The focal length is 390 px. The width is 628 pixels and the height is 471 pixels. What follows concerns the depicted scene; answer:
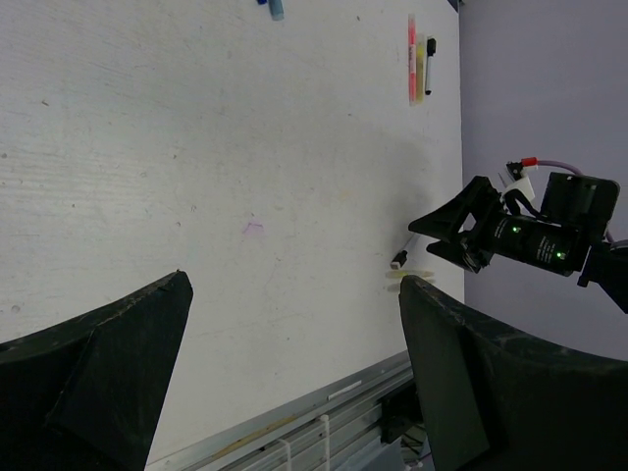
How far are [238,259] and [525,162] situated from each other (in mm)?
434

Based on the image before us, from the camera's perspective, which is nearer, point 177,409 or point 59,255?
point 59,255

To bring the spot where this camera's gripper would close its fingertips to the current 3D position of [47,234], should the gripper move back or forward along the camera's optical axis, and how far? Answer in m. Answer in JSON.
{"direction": "forward", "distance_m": 0.099}

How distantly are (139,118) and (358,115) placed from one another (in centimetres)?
30.9

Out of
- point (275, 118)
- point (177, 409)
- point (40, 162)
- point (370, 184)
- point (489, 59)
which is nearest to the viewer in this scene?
point (40, 162)

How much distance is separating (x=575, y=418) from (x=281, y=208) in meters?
0.366

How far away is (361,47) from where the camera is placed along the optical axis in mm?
528

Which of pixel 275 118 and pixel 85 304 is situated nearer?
pixel 85 304

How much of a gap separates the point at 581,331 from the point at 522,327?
0.100 metres

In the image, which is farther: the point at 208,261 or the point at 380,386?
the point at 380,386

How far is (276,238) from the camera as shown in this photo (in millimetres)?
404

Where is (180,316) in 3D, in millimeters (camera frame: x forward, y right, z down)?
(141, -46, 28)

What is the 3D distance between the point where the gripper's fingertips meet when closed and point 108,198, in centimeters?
19.4

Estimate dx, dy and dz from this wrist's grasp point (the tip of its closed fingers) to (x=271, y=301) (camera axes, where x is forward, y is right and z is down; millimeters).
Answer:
(248, -31, 48)

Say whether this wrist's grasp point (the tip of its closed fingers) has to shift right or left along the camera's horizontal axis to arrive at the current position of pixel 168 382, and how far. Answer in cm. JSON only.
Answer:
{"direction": "left", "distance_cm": 4.2}

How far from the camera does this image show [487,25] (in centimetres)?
81.8

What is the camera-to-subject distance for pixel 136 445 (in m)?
0.106

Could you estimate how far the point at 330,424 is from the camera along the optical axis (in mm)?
476

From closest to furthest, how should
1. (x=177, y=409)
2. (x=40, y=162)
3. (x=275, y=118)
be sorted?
(x=40, y=162) → (x=177, y=409) → (x=275, y=118)

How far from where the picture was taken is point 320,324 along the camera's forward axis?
45.7 cm

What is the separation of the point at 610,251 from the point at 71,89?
531 mm

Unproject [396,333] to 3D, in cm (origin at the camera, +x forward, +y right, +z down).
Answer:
(59.4, 13.9, 14.5)

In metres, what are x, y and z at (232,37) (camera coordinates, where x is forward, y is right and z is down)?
(0.362, -0.071, -0.191)

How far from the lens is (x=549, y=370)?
57mm

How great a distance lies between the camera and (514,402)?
0.218 ft

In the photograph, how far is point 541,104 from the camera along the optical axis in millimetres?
754

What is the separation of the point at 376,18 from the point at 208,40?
0.322m
